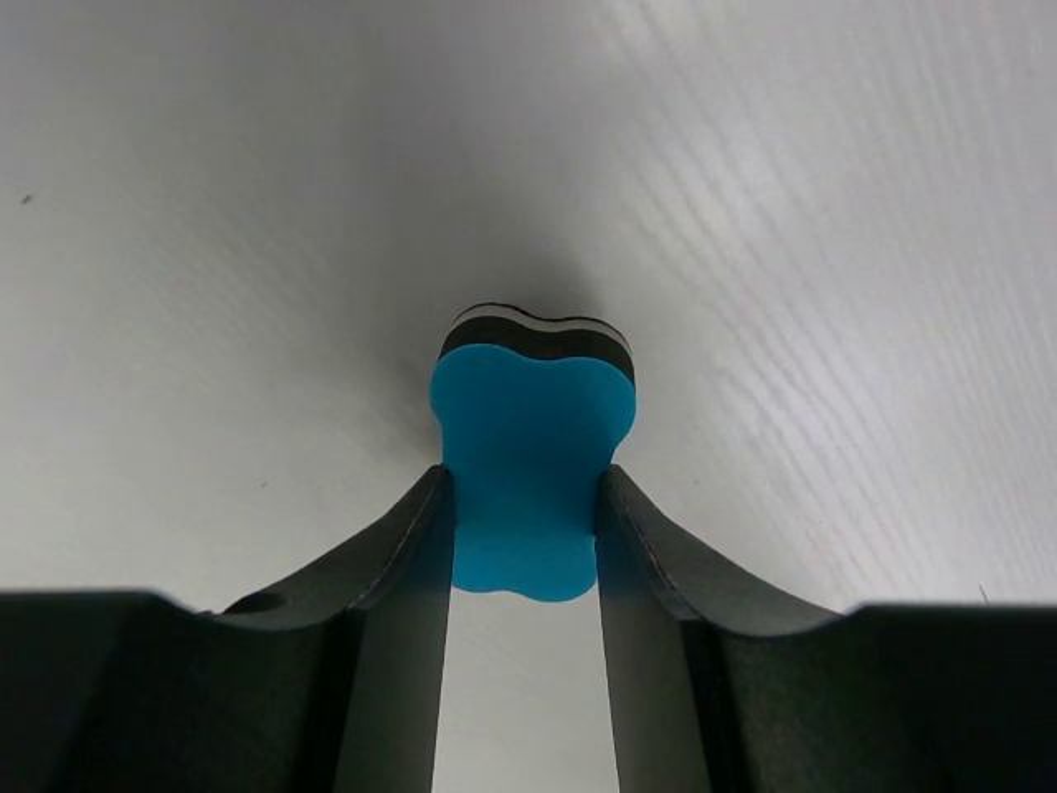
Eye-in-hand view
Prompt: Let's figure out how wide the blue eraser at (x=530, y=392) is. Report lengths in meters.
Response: 0.036 m

